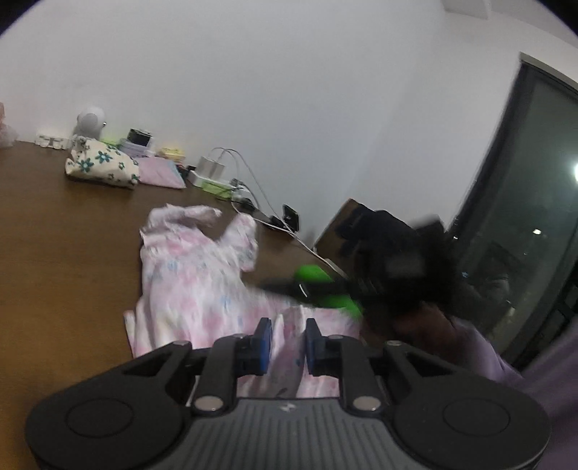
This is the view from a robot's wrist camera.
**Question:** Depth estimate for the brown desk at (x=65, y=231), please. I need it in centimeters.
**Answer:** 25.1

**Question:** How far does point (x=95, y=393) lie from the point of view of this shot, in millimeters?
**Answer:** 51

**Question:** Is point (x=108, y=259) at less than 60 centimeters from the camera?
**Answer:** Yes

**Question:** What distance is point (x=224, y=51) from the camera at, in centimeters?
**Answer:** 61.9

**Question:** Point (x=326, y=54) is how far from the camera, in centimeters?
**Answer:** 82.4

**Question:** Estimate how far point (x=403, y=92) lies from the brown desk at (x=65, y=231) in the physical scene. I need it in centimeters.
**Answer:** 164.2

